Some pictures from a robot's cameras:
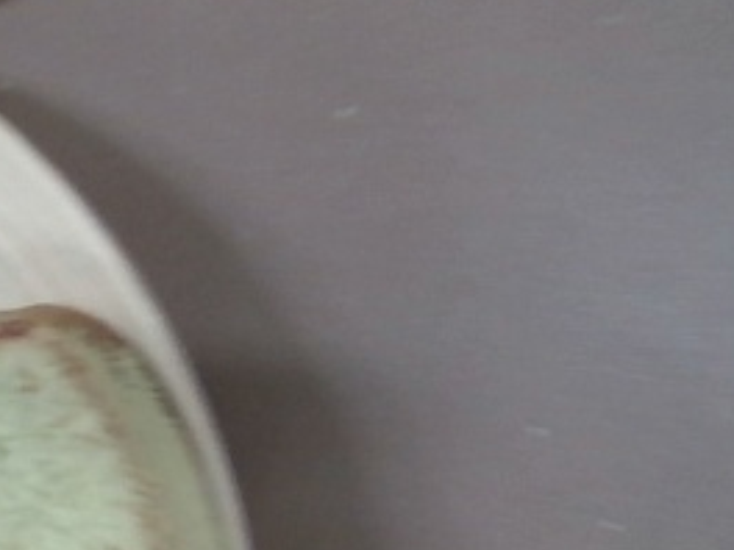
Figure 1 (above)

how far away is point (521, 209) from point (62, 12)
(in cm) It comes to 11.4 cm.
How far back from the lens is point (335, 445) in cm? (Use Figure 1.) Looks like 23.7 cm.
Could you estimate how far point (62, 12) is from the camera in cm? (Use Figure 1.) Estimated at 24.8 cm.
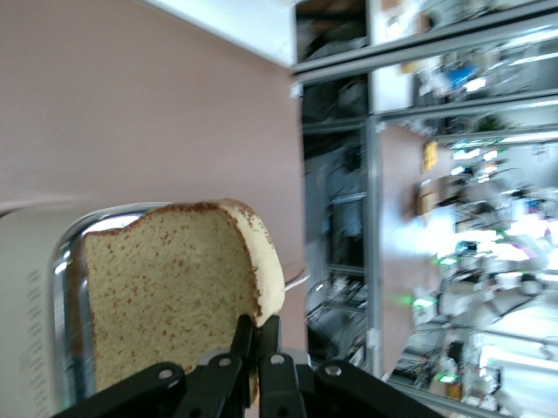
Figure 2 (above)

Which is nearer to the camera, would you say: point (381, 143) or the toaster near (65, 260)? The toaster near (65, 260) is the nearer one.
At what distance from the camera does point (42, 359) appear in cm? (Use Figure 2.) 23.5 cm.
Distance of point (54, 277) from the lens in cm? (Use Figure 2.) Around 22.4 cm.
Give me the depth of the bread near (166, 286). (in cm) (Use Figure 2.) About 17.5 cm from the camera.
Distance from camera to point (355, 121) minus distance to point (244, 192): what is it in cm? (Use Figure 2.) By about 72.1 cm.
